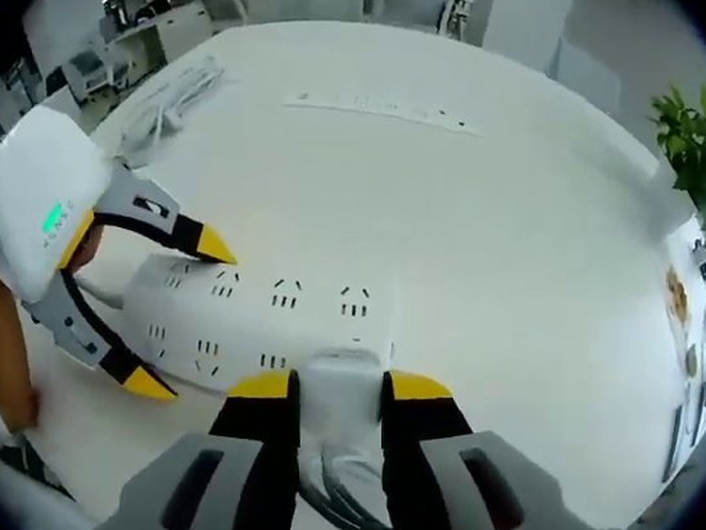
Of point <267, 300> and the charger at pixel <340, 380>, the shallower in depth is the charger at pixel <340, 380>.
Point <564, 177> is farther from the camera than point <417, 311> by 9.8cm.
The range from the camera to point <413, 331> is 19.5cm.
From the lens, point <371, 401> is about 9.5cm away.
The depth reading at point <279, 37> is 50.3cm.
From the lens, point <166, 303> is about 16.3cm away.
